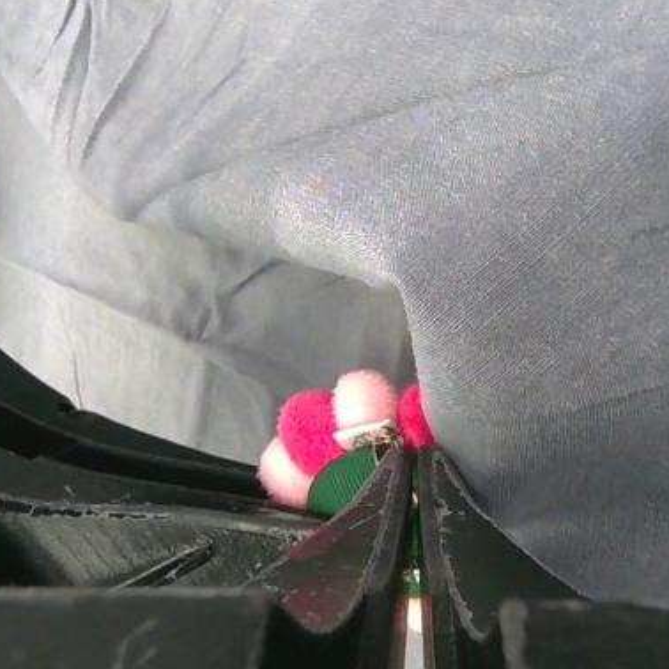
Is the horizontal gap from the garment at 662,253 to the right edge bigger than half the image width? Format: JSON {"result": "no"}
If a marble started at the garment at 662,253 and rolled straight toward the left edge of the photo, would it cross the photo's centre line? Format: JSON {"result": "yes"}
